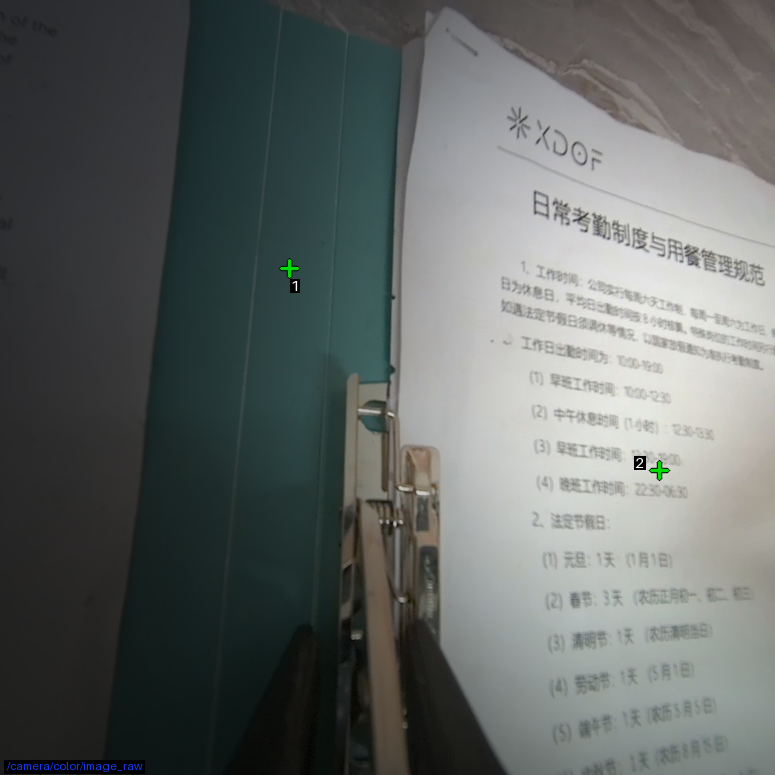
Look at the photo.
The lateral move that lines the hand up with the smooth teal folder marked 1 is 17 mm to the left.
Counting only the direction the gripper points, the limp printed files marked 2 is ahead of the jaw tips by 54 mm.
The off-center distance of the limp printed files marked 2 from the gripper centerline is 99 mm to the right.
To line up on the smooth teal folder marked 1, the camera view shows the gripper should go up.
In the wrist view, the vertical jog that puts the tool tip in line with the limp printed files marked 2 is 5 mm up.
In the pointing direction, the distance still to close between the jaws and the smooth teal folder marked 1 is 56 mm.
